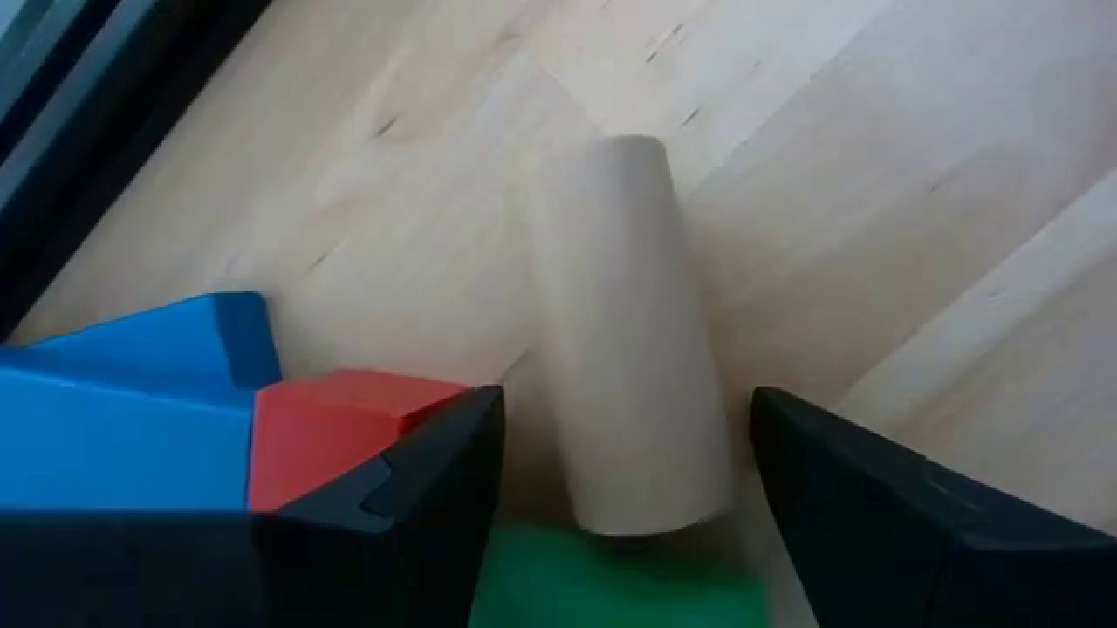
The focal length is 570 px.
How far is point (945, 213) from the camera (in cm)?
10.0
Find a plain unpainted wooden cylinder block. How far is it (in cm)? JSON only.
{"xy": [630, 372], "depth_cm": 9.1}
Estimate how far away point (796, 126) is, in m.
0.105
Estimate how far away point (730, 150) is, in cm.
10.7
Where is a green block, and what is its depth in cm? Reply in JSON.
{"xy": [555, 583], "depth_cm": 9.3}
